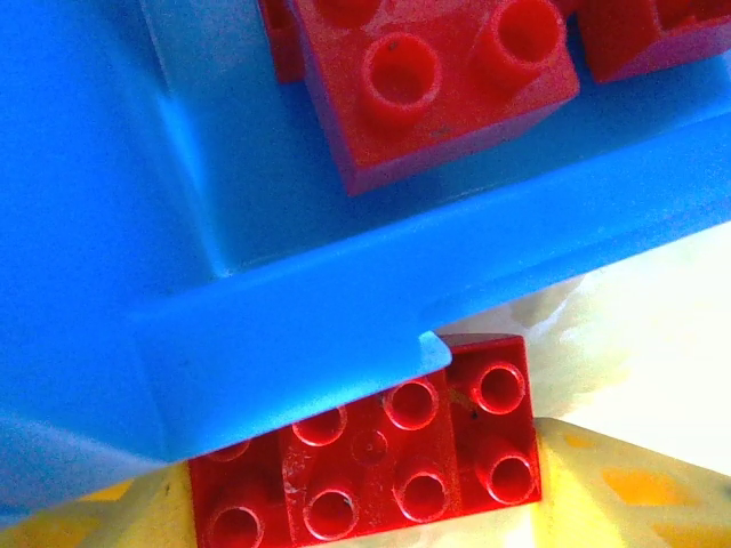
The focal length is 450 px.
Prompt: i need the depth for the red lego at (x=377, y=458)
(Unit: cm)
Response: 7.8 cm

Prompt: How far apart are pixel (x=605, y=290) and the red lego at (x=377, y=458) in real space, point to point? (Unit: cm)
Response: 6.8 cm

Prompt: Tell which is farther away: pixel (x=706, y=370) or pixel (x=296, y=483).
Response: pixel (x=706, y=370)

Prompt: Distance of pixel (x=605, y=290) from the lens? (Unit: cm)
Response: 10.6 cm

